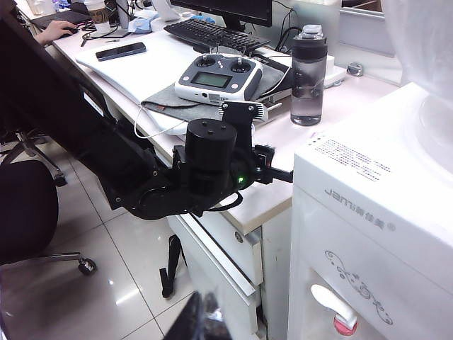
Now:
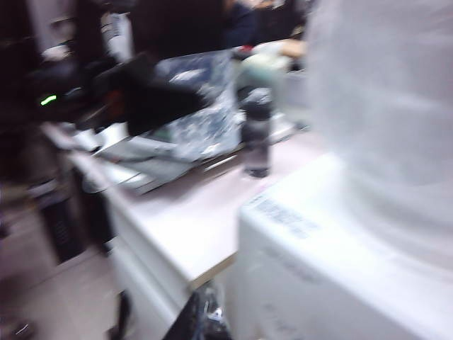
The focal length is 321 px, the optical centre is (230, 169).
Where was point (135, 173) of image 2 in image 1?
[180, 121]
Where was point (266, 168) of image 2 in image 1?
[317, 115]
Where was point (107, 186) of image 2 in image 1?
[154, 134]
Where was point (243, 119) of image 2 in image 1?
[293, 60]
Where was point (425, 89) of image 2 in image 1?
out of view
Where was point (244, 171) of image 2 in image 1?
[292, 118]
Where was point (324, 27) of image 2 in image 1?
out of view
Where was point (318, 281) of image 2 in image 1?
[389, 226]
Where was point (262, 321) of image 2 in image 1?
[318, 266]
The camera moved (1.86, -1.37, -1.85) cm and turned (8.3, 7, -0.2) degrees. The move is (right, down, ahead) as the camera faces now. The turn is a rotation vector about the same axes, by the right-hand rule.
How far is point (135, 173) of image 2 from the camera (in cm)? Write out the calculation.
In image 1: (180, 121)
Lens distortion: small
Corrected for the turn = (180, 121) rotated by (-8.3, -7, 0.2) degrees = (140, 167)
Disparity in y = 167 - 173 = -6 px, too small to triangulate
Estimated depth ≈ 69.7 cm
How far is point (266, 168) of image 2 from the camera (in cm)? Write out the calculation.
In image 1: (317, 115)
Lens distortion: small
Corrected for the turn = (317, 115) rotated by (-8.3, -7, 0.2) degrees = (275, 163)
Disparity in x = 275 - 266 = 9 px, too small to triangulate
Estimated depth ≈ 77.7 cm
